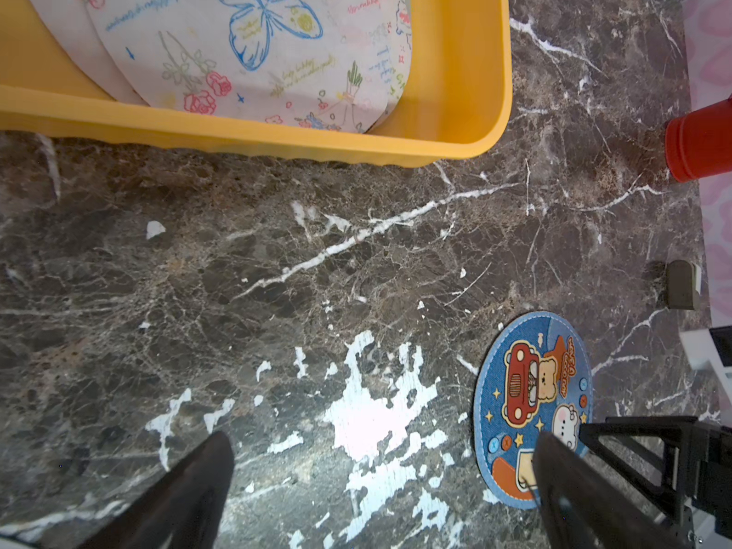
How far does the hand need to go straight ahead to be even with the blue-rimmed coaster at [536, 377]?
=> 175 millimeters
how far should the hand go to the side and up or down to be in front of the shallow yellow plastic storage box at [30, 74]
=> 176 millimeters to the left, 101 millimeters up
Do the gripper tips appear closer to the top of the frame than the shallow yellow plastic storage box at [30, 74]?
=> no
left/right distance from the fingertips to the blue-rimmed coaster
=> 159 millimeters to the right
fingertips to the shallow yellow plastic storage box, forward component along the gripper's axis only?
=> 118 millimeters
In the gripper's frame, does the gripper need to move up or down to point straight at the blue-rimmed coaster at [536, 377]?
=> down
